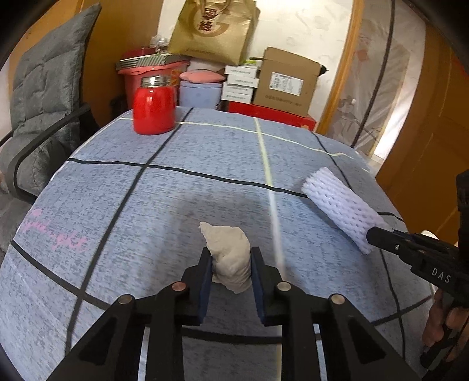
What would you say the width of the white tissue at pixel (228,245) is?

about 2.3 cm

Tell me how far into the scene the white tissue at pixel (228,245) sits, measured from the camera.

about 10.8 cm

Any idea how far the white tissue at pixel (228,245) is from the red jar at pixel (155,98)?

about 26.5 cm

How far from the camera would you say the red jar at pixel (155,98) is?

about 23.6 cm

